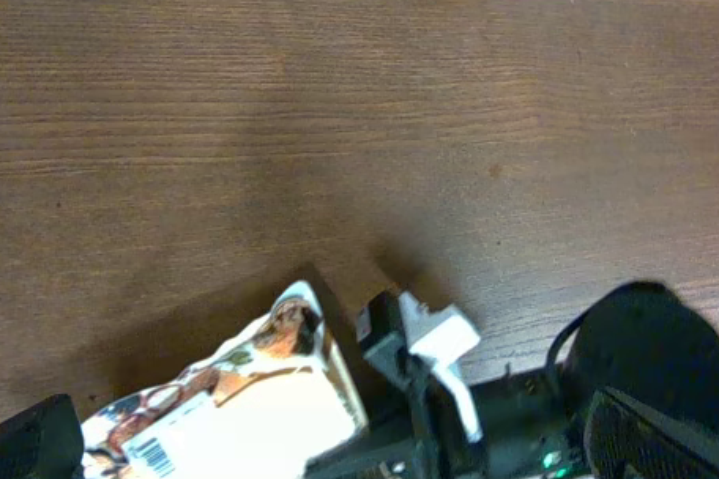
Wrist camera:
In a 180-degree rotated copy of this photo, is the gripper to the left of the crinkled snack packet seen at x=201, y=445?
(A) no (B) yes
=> B
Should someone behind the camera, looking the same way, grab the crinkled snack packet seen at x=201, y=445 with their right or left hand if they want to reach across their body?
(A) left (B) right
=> B
